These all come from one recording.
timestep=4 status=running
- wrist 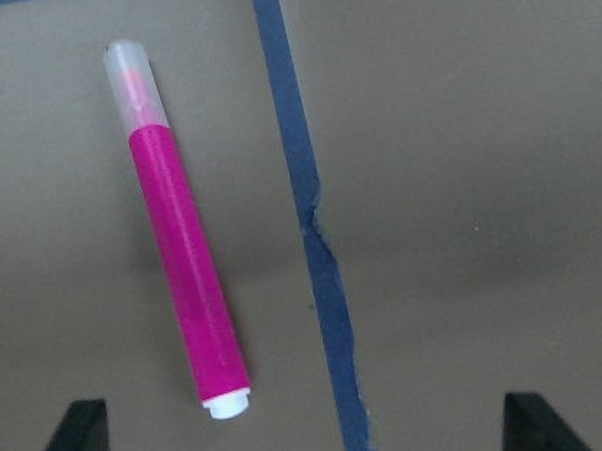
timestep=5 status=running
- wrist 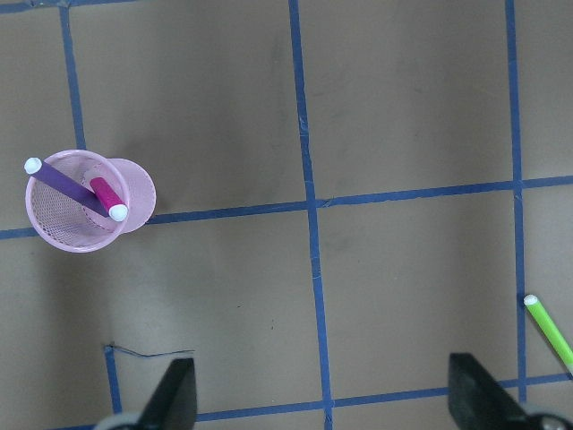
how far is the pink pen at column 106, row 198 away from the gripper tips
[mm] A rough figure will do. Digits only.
280
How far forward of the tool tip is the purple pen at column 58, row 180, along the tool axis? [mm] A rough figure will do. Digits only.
183
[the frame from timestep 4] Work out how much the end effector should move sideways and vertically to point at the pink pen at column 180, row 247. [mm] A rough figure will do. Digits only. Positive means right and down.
[-34, -29]
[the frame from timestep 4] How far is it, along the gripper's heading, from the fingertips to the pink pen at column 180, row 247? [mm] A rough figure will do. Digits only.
53
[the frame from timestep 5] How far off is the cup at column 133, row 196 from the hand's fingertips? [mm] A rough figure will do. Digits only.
298
